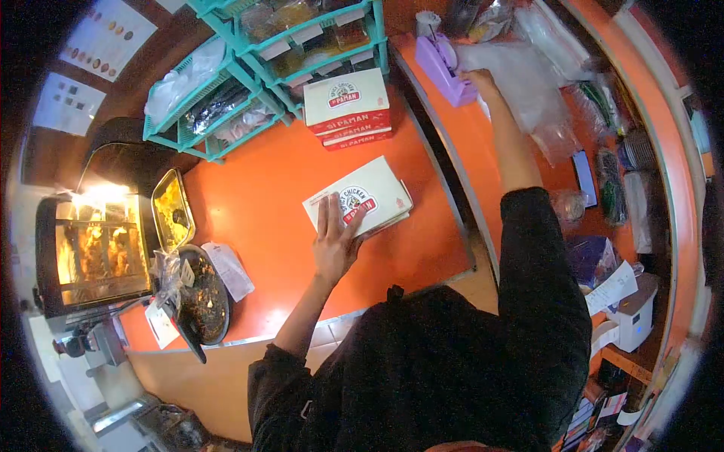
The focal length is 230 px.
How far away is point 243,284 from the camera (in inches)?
24.48

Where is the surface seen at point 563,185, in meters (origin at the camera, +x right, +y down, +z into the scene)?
(0.455, -0.112, 0.382)

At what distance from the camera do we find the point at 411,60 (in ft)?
1.554

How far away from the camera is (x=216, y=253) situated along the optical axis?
59.8 centimetres

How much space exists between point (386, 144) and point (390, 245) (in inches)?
11.22

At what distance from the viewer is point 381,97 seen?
0.406 m

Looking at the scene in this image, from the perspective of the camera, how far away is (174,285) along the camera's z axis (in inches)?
23.16

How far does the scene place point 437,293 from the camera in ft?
1.462

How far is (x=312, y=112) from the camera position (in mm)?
435

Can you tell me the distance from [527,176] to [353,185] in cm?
30.5

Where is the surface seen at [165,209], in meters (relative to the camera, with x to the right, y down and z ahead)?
(-0.789, -0.095, 0.655)

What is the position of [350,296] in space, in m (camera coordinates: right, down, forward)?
(-0.041, 0.165, 0.596)

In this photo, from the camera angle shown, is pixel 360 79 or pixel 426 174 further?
pixel 426 174

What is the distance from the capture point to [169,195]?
2.037 feet

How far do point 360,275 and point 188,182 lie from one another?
0.708 meters

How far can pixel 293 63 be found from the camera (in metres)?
0.464

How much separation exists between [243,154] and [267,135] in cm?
10.2

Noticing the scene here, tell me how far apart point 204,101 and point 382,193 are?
0.531 meters

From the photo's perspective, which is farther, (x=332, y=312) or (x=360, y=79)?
(x=332, y=312)

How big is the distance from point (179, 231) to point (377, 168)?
794 millimetres
